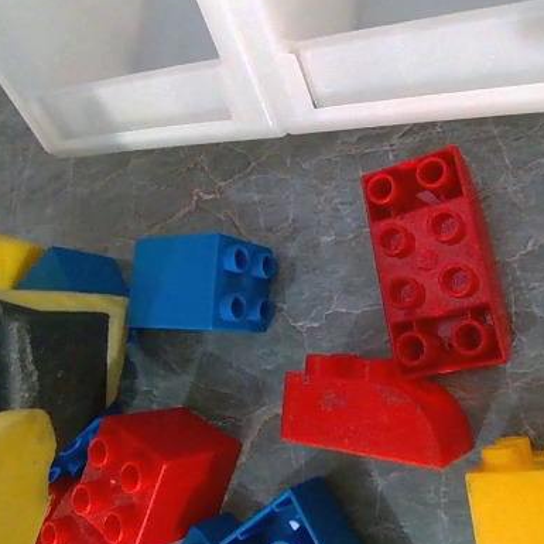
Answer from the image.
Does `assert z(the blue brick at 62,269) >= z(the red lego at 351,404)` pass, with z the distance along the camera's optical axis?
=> Yes
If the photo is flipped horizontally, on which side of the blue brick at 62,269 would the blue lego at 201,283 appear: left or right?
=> Left
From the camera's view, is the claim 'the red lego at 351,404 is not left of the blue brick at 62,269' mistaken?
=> No
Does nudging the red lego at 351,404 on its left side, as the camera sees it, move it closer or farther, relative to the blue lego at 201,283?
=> Farther
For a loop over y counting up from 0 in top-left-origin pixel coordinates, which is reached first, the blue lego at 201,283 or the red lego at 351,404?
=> The blue lego
